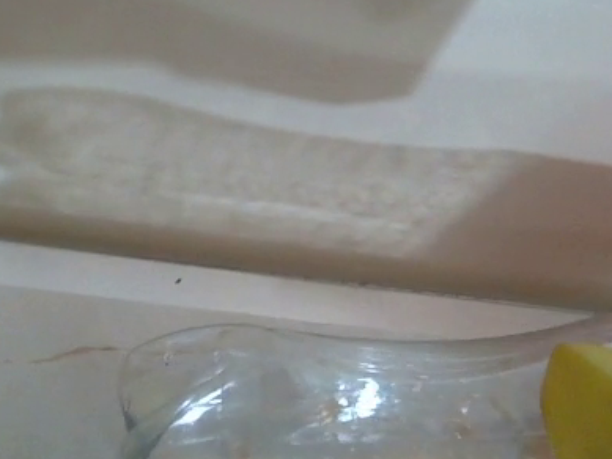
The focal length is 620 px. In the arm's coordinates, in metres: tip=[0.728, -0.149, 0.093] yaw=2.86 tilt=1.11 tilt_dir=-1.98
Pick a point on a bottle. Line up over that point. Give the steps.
Bottle: at (276, 428)
Where the gripper would land: (196, 456)
Error right in the image ≈ 0.019 m
Error up in the image ≈ 0.007 m
Image right, in the arm's axes = (cos(yaw), sin(yaw)) = (cos(2.86), sin(2.86)) = (-0.961, 0.278)
Image up, in the arm's axes = (-sin(yaw), cos(yaw)) = (-0.278, -0.961)
Move = error right × image right + error up × image up = 0.019 × (-0.961, 0.278) + 0.007 × (-0.278, -0.961) = (-0.020, -0.001) m
New position = tip + move = (0.728, -0.149) + (-0.020, -0.001) = (0.708, -0.150) m
Distance to move = √((-0.020)² + (-0.001)²) = 0.02002 m
Lined up already (within 0.02 m)? 0.02002 ≥ 0.02, so no
